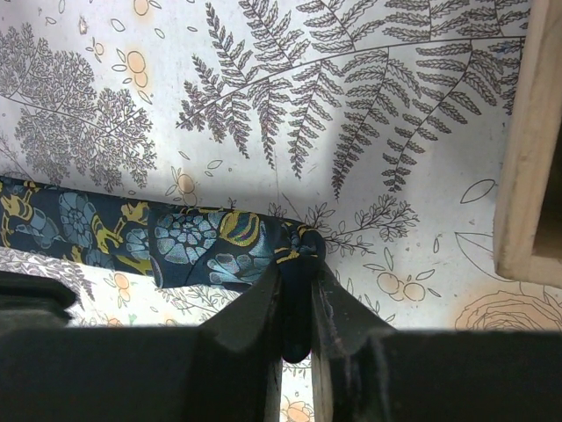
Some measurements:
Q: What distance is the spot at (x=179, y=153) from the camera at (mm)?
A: 183 millimeters
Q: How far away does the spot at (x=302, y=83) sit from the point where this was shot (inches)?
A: 6 inches
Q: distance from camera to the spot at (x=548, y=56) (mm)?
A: 64 millimeters
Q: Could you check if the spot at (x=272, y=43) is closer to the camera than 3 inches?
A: No
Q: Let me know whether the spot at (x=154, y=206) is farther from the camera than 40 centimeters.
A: No
